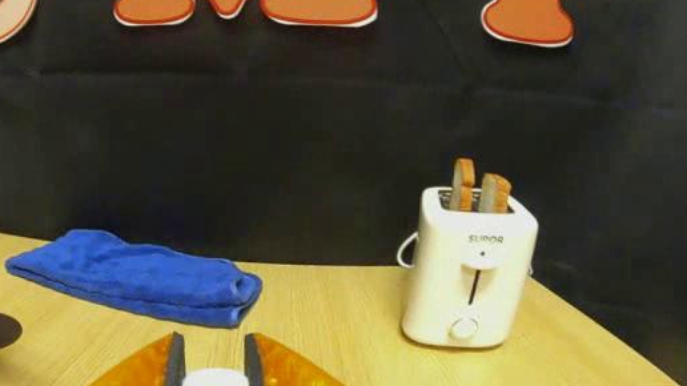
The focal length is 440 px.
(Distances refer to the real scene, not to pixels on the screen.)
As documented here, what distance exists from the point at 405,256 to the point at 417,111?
27.9 cm

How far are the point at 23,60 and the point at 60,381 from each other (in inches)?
23.80

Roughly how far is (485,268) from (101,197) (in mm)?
608

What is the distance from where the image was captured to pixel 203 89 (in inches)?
23.66

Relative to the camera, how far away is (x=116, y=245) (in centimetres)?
64.1

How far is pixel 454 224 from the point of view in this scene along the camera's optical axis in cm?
45.3

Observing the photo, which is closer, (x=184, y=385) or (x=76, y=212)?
(x=184, y=385)

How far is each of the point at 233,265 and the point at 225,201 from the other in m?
0.120

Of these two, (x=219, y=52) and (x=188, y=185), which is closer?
(x=219, y=52)

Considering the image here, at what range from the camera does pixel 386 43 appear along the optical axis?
593 millimetres

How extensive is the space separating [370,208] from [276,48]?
31.8 cm

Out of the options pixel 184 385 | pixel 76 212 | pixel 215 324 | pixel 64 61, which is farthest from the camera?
pixel 76 212

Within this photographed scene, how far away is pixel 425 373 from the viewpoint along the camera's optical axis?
1.411 feet

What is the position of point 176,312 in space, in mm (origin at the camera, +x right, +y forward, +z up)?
(-205, 503, -181)

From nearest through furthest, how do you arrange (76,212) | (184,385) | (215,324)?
(184,385) < (215,324) < (76,212)

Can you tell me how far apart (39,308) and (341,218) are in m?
0.480

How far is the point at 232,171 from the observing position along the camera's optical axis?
0.651 m

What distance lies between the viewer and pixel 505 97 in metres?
0.626

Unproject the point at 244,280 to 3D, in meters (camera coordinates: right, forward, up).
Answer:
(-0.141, 0.611, -0.149)

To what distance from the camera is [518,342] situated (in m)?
0.476

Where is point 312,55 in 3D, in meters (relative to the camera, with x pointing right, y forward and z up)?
(-0.038, 0.594, 0.226)

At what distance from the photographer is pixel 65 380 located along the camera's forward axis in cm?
31.9
